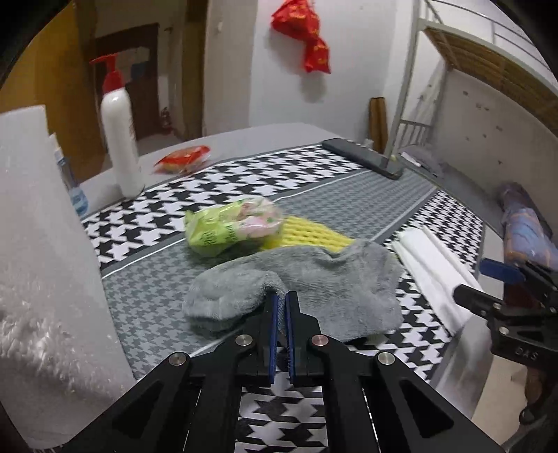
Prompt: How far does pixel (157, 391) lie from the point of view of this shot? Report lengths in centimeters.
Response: The depth is 4.9 centimeters.

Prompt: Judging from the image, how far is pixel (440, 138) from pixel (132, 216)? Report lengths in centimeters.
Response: ~234.9 centimeters

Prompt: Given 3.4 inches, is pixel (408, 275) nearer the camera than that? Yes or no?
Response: No

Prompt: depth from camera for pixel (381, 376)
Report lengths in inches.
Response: Pixel (381, 376) sits about 2.2 inches away.

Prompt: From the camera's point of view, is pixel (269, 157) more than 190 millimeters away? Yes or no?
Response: Yes

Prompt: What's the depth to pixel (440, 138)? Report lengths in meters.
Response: It's about 1.471 meters away.

